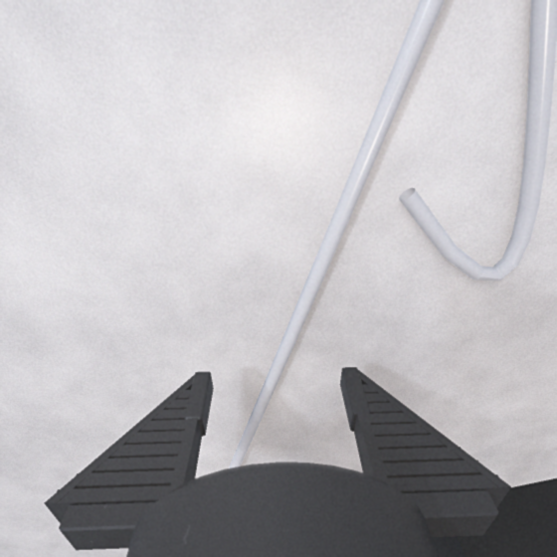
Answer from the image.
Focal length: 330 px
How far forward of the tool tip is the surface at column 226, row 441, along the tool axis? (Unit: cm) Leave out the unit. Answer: 2.5
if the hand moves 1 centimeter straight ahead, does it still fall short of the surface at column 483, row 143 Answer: yes
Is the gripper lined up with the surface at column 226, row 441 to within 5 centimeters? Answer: no
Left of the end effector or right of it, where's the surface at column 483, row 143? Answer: right
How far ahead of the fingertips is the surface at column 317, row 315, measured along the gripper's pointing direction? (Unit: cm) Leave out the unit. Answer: 2.5
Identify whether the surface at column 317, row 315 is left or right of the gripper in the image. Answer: right
